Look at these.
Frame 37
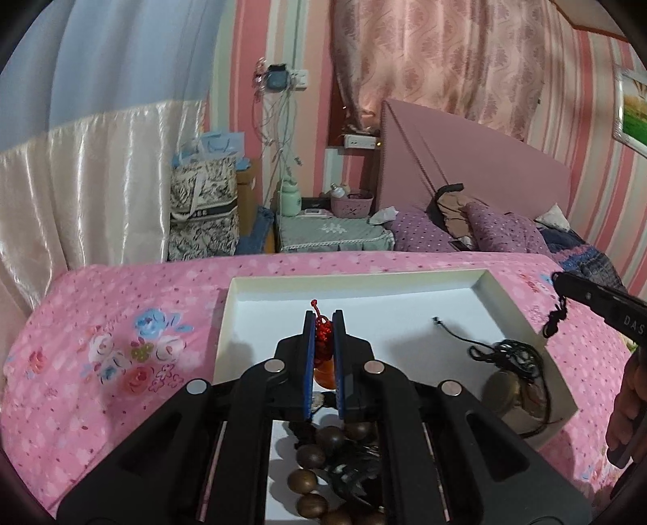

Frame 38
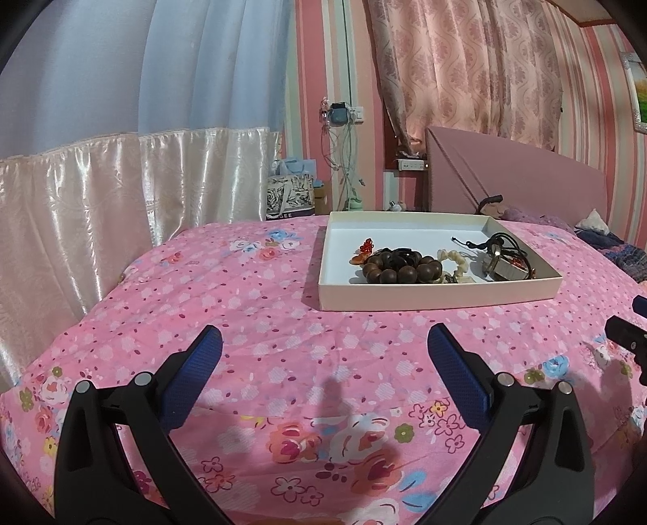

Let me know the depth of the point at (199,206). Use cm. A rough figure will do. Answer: Estimated at 60 cm.
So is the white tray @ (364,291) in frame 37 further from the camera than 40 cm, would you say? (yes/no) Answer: No.
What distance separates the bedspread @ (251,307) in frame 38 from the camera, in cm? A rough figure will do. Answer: About 27 cm.
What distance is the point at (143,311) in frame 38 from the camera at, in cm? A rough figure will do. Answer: That's 24 cm.
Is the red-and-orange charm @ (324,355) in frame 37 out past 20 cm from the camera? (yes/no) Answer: No.
